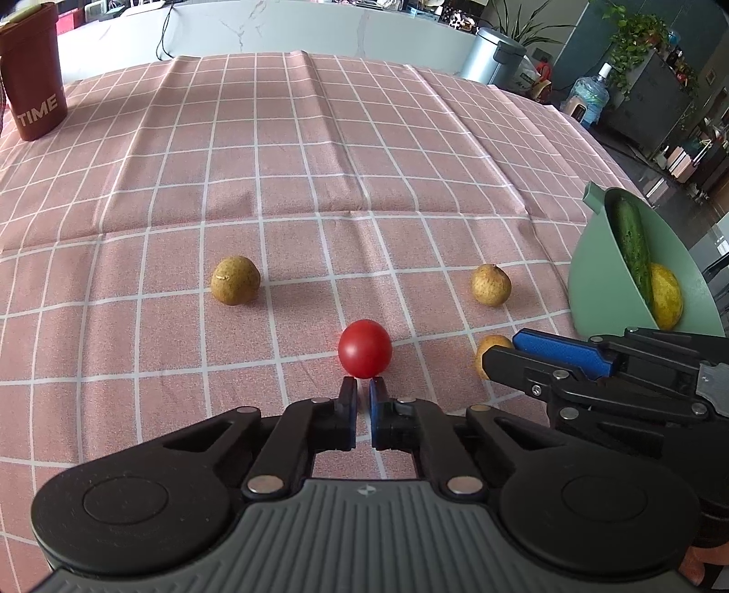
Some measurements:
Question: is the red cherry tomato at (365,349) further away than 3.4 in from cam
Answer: Yes

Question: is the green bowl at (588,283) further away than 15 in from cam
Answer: No

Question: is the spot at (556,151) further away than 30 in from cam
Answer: No

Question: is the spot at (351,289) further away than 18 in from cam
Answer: No

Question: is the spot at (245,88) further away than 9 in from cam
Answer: Yes

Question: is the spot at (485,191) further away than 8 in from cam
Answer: Yes

